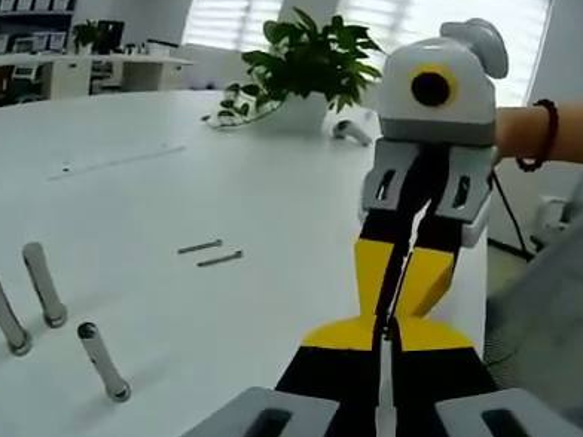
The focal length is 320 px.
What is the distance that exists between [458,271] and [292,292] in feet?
0.739

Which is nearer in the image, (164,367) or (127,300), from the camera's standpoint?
(164,367)

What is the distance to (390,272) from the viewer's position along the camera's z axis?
144 mm

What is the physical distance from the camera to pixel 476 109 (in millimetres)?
146

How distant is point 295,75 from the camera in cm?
78.7

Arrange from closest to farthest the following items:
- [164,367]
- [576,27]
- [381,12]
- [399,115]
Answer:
1. [399,115]
2. [164,367]
3. [576,27]
4. [381,12]

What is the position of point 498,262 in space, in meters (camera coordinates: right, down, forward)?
(1.417, 0.353, 1.840)

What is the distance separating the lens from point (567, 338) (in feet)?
0.601

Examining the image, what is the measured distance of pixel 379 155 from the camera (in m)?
0.195

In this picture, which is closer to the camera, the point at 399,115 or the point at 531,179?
the point at 399,115

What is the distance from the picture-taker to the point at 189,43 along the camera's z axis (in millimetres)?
3658

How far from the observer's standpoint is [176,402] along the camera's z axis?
17.6 centimetres

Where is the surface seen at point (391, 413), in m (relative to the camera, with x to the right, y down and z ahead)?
(0.059, 0.142, 0.185)

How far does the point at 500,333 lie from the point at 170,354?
30.5cm

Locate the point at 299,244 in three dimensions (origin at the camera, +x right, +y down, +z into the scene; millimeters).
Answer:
(9, 31, 377)

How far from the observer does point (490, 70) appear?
148 mm

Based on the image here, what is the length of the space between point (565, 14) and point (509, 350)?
2550mm

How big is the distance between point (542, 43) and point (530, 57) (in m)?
0.150

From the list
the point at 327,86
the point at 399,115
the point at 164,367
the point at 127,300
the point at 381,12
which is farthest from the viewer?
the point at 381,12

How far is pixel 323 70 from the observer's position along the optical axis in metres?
0.782

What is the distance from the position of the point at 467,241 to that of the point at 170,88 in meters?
3.475

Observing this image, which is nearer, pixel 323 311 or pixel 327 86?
pixel 323 311

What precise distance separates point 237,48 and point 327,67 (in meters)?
2.961
